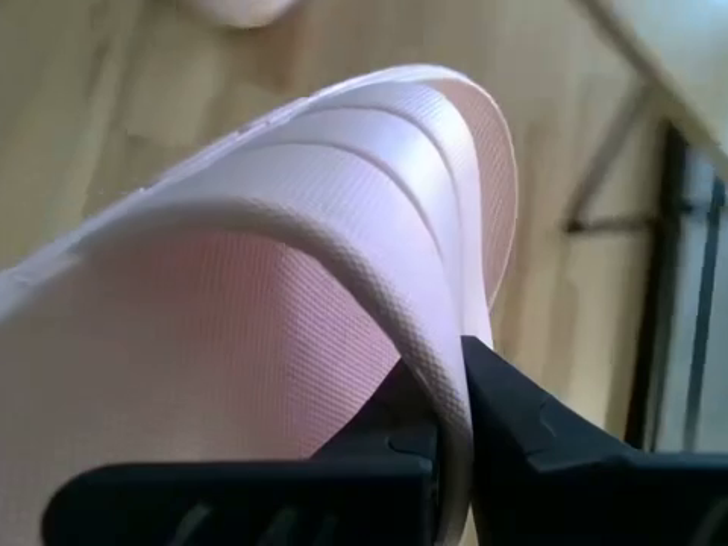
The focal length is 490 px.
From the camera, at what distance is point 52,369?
0.352ft

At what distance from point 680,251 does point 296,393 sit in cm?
40.3

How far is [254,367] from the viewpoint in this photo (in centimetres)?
12.9

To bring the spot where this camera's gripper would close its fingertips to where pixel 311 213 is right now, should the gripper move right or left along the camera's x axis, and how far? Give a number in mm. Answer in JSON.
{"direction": "left", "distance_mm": 27}

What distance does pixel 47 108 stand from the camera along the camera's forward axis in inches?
10.06

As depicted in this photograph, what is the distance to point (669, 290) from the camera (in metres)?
0.404

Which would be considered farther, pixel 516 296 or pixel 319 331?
pixel 516 296

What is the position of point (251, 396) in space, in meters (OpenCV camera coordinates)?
(-0.029, 0.032, 0.130)

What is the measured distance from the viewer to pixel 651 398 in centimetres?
39.1

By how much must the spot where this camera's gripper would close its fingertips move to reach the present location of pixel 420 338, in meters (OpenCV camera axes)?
(-0.010, -0.009, -0.031)

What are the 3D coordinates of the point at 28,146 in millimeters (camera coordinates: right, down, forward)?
(-164, -62, 252)

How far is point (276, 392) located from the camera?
0.432 feet

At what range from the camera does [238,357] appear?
0.416 ft

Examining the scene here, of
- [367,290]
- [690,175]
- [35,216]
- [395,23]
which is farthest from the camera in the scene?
[690,175]

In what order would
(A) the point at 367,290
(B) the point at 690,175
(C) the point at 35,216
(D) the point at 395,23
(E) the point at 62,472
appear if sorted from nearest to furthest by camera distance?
(A) the point at 367,290 → (E) the point at 62,472 → (C) the point at 35,216 → (D) the point at 395,23 → (B) the point at 690,175

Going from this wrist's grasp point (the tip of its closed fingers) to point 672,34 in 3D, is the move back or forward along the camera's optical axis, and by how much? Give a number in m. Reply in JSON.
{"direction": "forward", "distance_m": 0.115}

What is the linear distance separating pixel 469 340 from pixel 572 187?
32.1 cm

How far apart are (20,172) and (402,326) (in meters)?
0.252

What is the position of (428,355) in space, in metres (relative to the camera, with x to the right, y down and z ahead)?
(0.010, 0.013, 0.076)

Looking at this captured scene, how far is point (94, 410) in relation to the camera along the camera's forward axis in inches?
4.44

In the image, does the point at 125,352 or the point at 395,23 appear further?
the point at 395,23

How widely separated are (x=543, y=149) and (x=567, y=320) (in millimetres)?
133

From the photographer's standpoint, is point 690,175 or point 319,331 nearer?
point 319,331

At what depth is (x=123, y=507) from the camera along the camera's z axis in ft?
0.122

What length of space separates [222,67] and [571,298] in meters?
0.291

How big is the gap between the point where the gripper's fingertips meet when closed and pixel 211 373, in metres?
0.059

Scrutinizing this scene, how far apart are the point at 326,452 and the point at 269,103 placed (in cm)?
26.8
